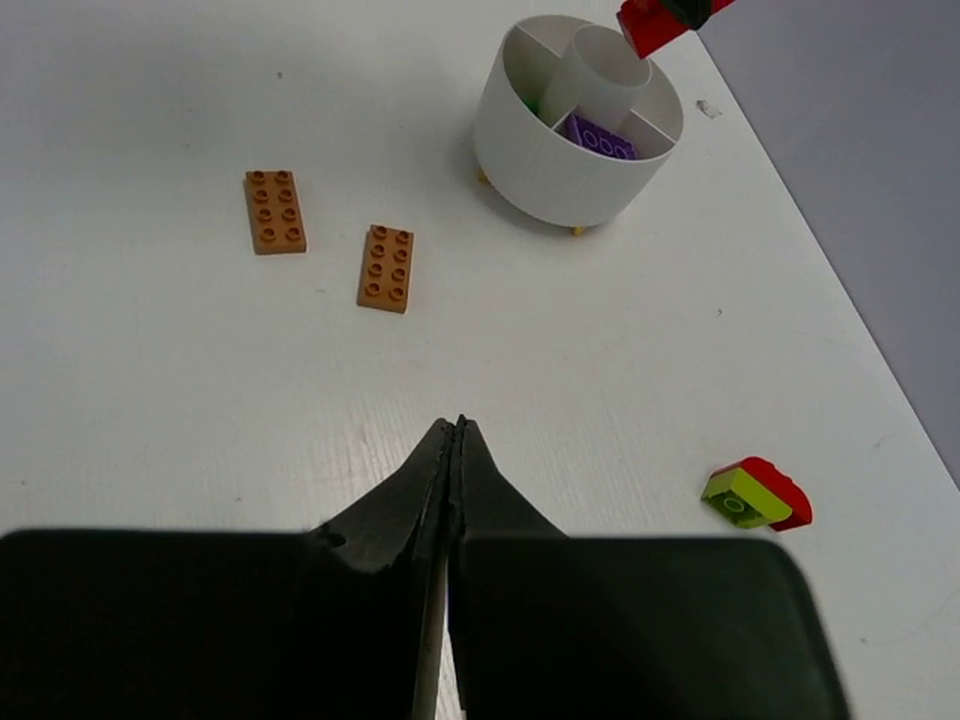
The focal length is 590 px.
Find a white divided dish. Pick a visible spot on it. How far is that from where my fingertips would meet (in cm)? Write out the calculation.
Where the fingertips would meet: at (455, 434), depth ~ 14.9 cm
White divided dish: at (561, 63), depth ~ 41.0 cm
Forward = object depth - fingertip depth = 41.0 - 14.9 = 26.1 cm
Right of the fingertips ~ 6.3 cm
Down from the fingertips ~ -23.1 cm
Total distance = sqrt(forward**2 + right**2 + down**2) = sqrt(26.1**2 + 6.3**2 + (-23.1)**2) = 35.4 cm
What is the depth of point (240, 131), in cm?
42.8
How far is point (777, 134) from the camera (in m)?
0.615
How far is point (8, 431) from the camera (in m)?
0.302
